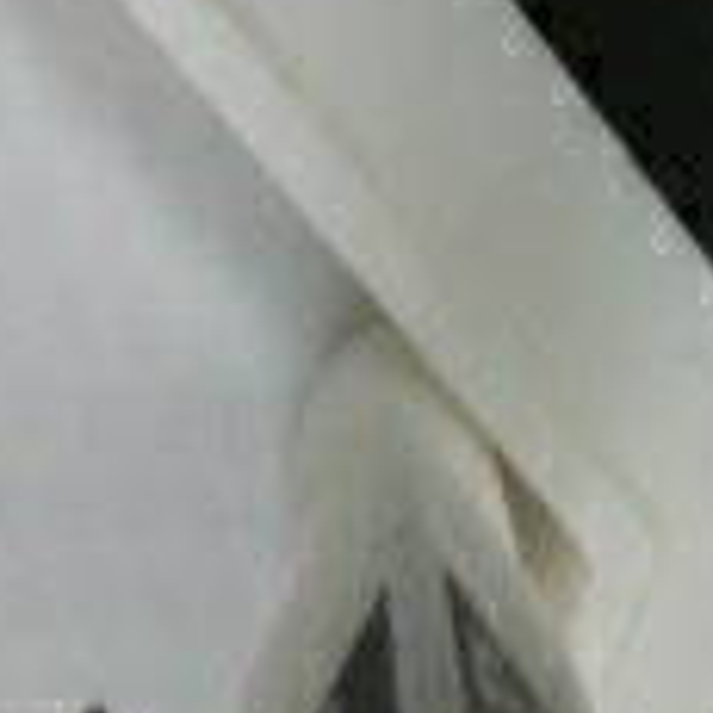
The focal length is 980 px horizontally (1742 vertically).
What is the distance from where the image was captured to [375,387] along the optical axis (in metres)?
0.139

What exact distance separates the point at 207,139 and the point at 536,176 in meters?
0.051

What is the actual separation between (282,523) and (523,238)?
1.91 inches

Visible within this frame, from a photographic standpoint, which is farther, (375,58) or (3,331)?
(3,331)

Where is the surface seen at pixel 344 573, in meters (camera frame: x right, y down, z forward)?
(-0.001, 0.013, 0.104)

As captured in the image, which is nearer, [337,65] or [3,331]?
[337,65]

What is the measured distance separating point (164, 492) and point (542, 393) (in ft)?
0.202

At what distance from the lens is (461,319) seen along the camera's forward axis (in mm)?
126

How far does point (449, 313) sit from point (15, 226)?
0.066 metres

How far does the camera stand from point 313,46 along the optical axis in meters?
0.120

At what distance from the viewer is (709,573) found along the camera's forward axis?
133 mm

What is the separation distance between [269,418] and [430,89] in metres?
0.047

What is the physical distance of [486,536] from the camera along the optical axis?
0.118m

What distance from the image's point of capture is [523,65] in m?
0.121

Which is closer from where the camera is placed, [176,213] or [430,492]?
[430,492]

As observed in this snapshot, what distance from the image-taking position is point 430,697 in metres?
0.084

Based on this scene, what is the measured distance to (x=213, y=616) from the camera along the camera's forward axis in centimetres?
16.0

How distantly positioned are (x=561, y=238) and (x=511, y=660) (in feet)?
0.124

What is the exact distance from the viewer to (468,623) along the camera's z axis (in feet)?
0.312

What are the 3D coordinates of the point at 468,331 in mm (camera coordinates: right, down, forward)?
(14, -2, 127)

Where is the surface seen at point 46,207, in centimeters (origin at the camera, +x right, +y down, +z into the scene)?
(-4.5, -1.2, 14.9)
